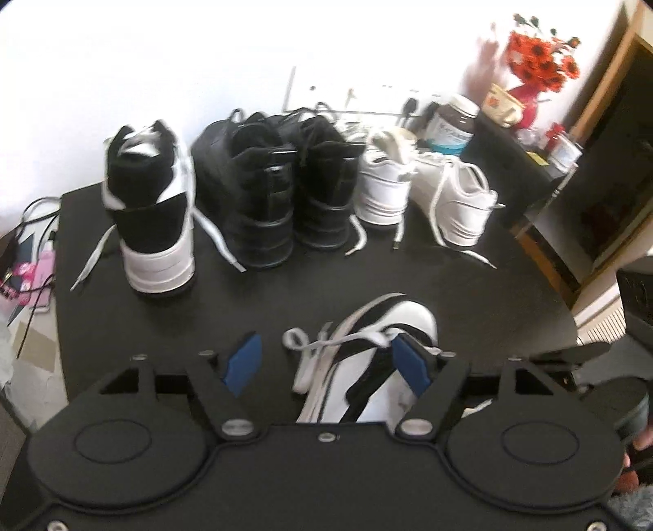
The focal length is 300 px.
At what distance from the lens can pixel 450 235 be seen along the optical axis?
0.47 metres

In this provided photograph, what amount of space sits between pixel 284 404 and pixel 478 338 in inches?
11.24

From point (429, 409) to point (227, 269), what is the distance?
321 millimetres

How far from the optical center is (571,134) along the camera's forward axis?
1090 millimetres

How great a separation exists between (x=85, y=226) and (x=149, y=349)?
21.4cm

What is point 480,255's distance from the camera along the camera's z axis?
493 mm

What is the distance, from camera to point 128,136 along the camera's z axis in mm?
247

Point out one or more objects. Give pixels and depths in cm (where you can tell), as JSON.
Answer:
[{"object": "jar", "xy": [453, 123], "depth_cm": 58.6}, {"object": "matching black-and-white shoe", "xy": [151, 221], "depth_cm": 22.9}, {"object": "sneaker", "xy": [404, 323]}, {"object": "black table", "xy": [469, 282], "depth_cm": 45.4}]

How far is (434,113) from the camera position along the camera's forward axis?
0.67 m

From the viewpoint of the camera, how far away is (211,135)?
38.3cm

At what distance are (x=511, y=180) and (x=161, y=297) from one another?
27.67 inches

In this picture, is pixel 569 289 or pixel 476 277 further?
pixel 569 289

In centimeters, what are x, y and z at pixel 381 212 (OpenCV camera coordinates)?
(8.0, -7.5, 43.3)

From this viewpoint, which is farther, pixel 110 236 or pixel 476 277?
pixel 476 277

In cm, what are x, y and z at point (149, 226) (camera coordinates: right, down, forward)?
(-15.4, -3.3, 23.2)

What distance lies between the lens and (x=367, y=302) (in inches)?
14.91

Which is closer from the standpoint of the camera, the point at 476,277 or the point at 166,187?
the point at 166,187

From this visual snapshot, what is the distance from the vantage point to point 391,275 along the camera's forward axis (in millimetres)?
416
